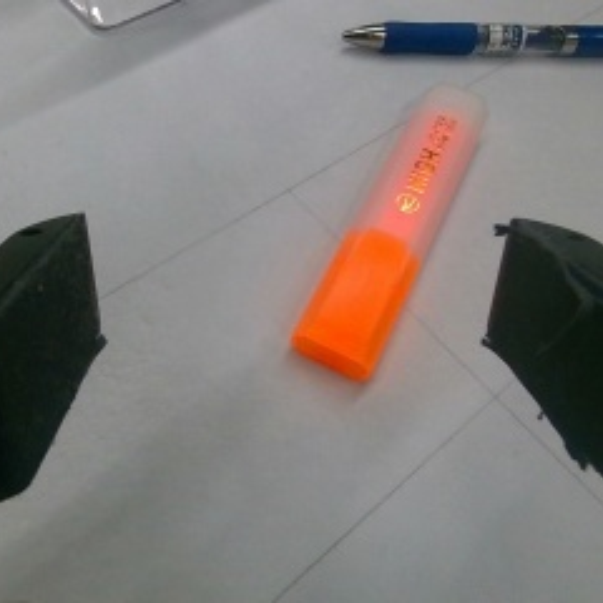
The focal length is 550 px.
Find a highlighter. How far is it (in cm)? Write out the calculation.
Position in the image: (393, 227)
Opposite edges: (360, 213), (428, 245)
Apparent size = sqrt((428 - 360)^2 + (245 - 213)^2) = 75 px
Actual size: about 2.3 cm
Distance from the camera = focal length * actual size / apparent size = 550 * 2.3 / 75 = 16.9 cm
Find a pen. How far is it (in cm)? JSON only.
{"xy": [518, 41], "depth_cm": 22.4}
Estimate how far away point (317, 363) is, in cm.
15.7
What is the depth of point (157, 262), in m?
0.170
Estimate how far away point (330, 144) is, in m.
0.199
